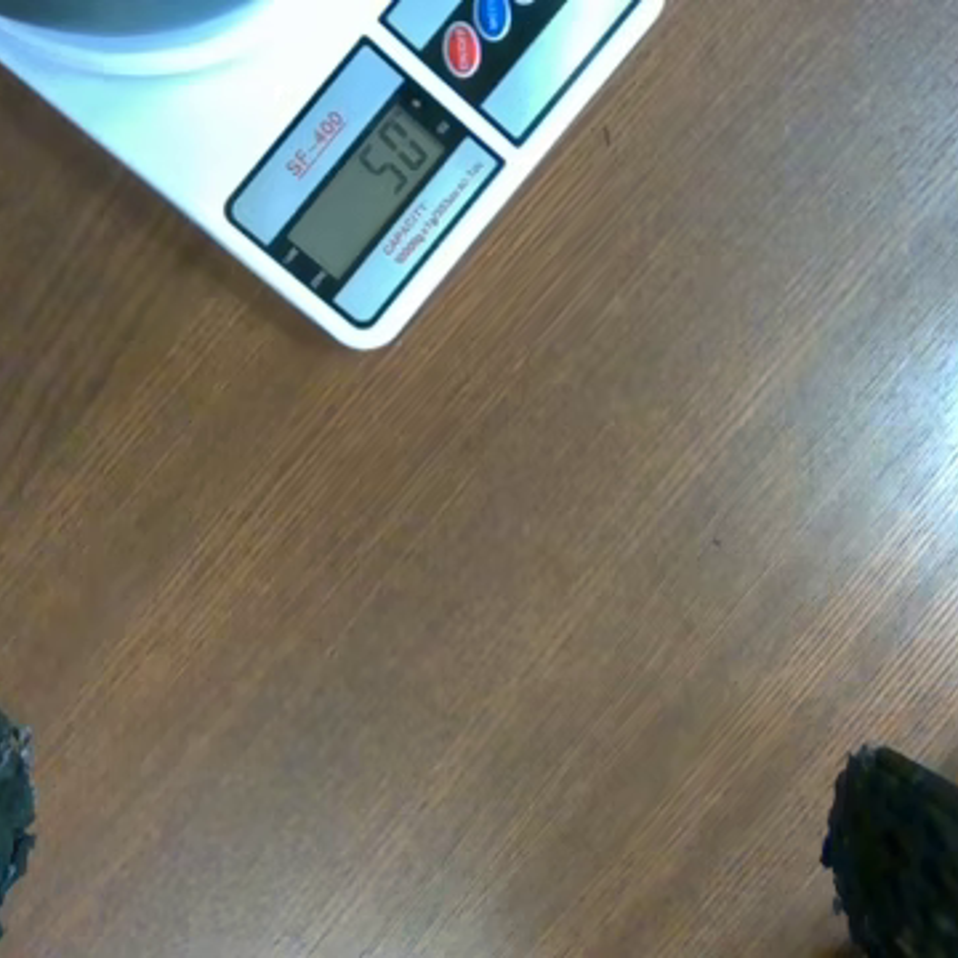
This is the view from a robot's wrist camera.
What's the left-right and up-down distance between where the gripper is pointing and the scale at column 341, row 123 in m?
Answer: 0.031 m left; 0.055 m up
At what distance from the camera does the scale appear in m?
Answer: 0.256 m
